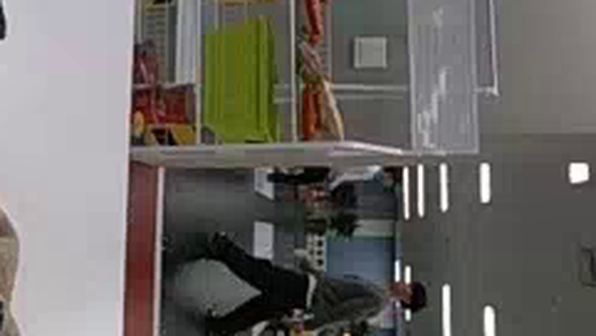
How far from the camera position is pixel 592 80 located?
7.052 feet

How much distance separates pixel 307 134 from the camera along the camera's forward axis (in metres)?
1.533

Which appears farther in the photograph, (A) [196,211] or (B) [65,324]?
(A) [196,211]

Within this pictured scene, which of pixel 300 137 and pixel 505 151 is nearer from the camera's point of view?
pixel 300 137

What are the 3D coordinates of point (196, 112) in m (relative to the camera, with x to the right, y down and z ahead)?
(-0.306, -0.167, 1.581)

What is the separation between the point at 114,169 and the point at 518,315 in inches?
221.14

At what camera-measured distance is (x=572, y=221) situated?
14.071 feet

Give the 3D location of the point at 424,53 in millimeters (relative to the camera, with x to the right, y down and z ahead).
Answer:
(381, -357, 1738)

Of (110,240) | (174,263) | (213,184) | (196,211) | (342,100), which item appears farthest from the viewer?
(213,184)

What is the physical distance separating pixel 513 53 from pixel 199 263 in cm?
274.9

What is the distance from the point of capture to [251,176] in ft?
21.460

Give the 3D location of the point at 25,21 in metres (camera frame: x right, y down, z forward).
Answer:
(-0.211, -0.115, 0.389)

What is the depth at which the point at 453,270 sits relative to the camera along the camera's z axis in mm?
8263

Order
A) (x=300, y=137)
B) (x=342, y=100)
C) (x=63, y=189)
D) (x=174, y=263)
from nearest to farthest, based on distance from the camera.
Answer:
(x=63, y=189) → (x=300, y=137) → (x=342, y=100) → (x=174, y=263)

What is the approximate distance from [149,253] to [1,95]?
9.029 feet

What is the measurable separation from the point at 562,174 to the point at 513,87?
261.4 centimetres

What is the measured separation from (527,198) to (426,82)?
394.1 centimetres

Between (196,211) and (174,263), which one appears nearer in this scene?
(174,263)

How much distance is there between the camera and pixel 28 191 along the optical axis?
390 millimetres

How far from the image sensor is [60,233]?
0.439 meters

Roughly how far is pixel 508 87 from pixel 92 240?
197.4cm

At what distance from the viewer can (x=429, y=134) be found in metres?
1.723

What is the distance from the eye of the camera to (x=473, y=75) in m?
1.718
